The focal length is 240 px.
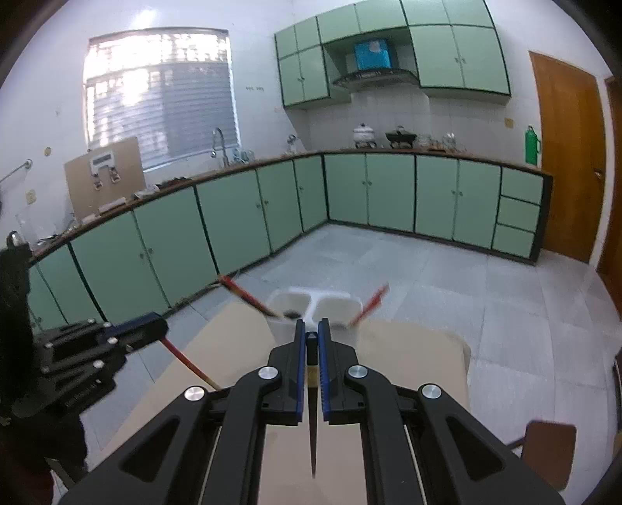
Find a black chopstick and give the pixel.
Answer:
(311, 418)

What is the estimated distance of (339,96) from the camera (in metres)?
2.044

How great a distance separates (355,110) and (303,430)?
2.834 meters

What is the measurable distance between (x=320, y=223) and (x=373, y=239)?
2.005 feet

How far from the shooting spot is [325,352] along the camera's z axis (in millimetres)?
93

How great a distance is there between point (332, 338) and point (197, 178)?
4.722 feet

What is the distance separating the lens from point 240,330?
0.513 metres

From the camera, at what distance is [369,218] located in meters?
2.236

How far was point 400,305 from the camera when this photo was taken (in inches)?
49.81

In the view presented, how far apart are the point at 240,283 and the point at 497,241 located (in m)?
2.047

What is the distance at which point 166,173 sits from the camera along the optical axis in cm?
156.8

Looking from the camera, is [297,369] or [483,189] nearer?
[297,369]

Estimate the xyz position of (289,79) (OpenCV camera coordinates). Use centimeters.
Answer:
(-24.2, -205.9, 205.8)

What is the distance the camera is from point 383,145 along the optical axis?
2.277 metres

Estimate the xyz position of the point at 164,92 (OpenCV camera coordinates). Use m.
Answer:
(-1.204, -1.409, 1.286)

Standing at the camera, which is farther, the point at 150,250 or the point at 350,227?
the point at 350,227

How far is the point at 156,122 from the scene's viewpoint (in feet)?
4.423

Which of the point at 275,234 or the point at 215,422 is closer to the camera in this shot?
the point at 215,422
